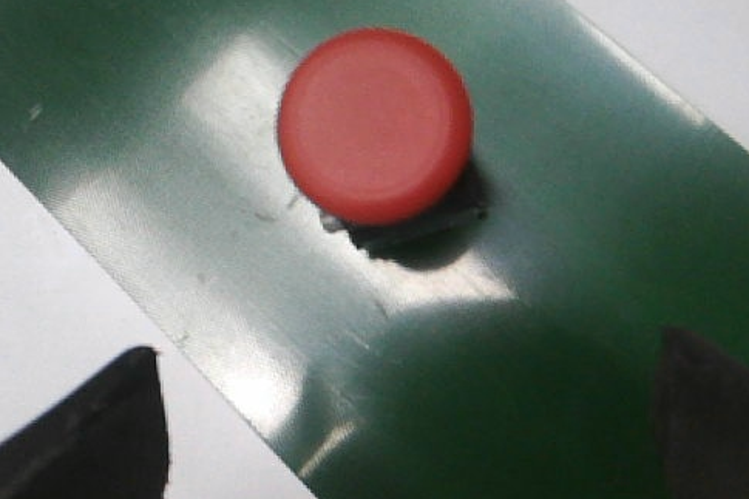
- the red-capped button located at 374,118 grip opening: 0.04 meters
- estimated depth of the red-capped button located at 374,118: 0.14 meters
